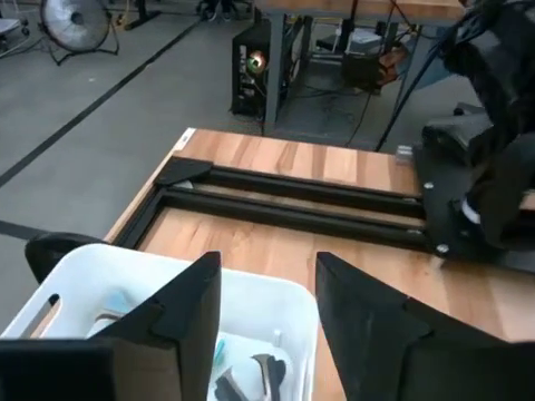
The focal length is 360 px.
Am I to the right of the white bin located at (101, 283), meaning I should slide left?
yes

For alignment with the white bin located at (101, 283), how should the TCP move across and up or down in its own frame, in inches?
Shift 4.8 in to the left and 4.3 in down.

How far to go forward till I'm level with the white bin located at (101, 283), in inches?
6.3 in more.

